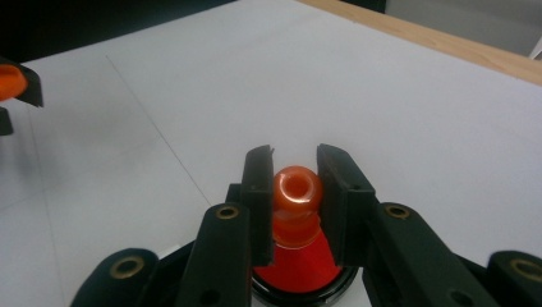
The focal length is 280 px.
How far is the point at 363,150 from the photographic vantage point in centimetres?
21.0

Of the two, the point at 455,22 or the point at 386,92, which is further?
the point at 455,22

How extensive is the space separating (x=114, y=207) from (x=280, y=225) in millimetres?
146

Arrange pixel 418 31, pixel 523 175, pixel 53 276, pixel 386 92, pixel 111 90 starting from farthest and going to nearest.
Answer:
pixel 418 31
pixel 111 90
pixel 386 92
pixel 523 175
pixel 53 276

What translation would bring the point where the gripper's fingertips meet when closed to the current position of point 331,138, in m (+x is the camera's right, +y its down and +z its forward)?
(0.040, -0.018, 0.109)

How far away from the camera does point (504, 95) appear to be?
245mm

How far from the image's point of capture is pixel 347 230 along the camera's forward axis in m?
0.074

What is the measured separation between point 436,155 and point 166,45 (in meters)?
0.331

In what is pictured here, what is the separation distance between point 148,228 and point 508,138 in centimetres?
26.5

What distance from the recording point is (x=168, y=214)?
18.1 cm

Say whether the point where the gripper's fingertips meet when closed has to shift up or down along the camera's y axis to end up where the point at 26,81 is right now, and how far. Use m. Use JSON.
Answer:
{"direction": "up", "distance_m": 0.050}

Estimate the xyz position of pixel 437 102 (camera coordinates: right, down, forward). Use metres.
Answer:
(0.148, -0.044, 0.243)

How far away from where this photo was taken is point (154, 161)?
215 mm

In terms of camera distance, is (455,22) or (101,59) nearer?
(101,59)

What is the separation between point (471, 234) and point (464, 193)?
30mm

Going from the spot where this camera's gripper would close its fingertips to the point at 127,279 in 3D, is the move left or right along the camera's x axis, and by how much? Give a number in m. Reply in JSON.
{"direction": "left", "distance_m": 0.036}

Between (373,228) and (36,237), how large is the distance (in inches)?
8.18

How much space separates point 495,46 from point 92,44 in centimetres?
159.0

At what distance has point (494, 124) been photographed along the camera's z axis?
8.67 inches

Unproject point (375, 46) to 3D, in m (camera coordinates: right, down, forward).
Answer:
(0.122, -0.124, 0.322)

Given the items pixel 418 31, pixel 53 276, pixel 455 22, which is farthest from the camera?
pixel 455 22

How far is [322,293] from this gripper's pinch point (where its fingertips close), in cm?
6.4

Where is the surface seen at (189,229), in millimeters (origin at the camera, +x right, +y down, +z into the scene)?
(-50, 48, 173)

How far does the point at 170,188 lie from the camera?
0.197 metres

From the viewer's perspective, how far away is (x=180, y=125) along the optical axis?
0.800ft

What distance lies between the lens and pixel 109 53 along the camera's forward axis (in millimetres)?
351

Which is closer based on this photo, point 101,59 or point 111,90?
point 111,90
